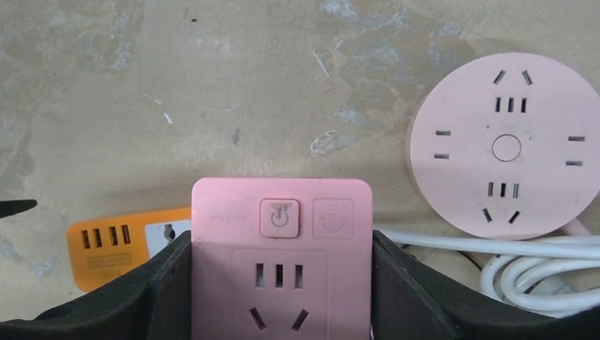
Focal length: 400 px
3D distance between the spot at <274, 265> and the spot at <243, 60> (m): 0.182
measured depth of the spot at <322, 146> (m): 0.261
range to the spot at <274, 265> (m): 0.123
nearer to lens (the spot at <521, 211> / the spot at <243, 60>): spot at <521, 211>
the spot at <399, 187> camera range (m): 0.253
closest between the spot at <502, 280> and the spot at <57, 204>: spot at <502, 280>
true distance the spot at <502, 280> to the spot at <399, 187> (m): 0.077
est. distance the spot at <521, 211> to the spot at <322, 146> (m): 0.120
